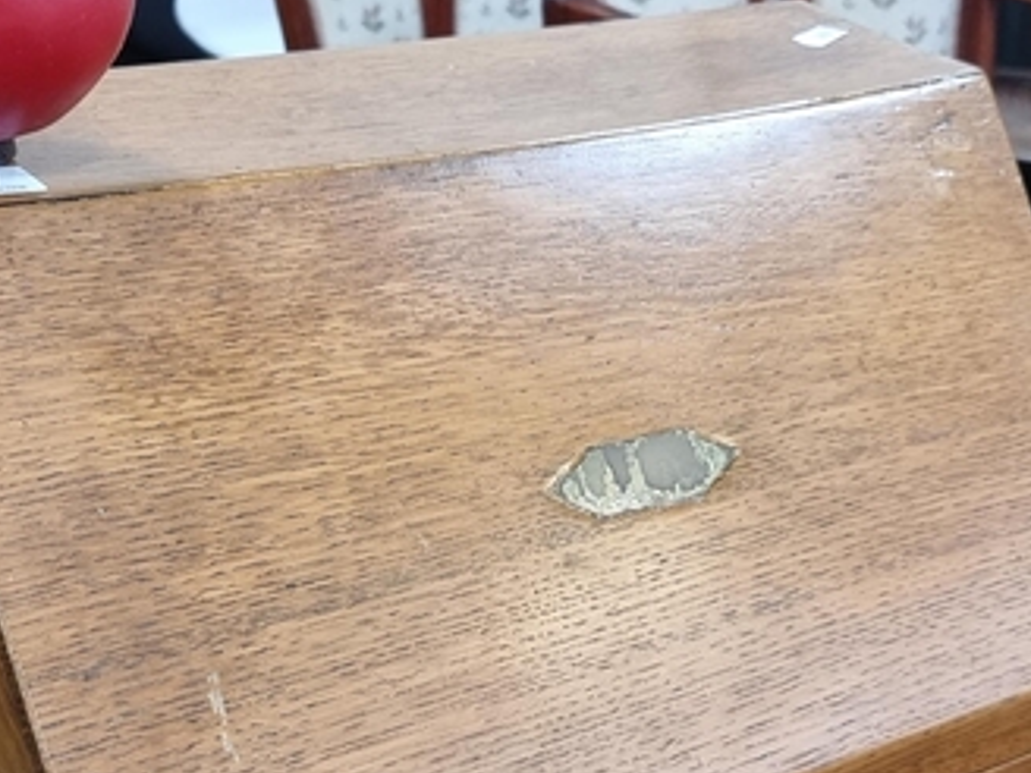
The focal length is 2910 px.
depth from camera for the wooden stationery box
Options: 187 mm | 492 mm | 304 mm | 797 mm
=> 797 mm
how long is the brass escutcheon plate seen at [642, 472]
Options: 56 mm | 39 mm
=> 56 mm
Guess how far the brass escutcheon plate seen at [642, 472] is from the lens.
Options: 852 mm | 1823 mm | 8355 mm | 3903 mm
=> 852 mm
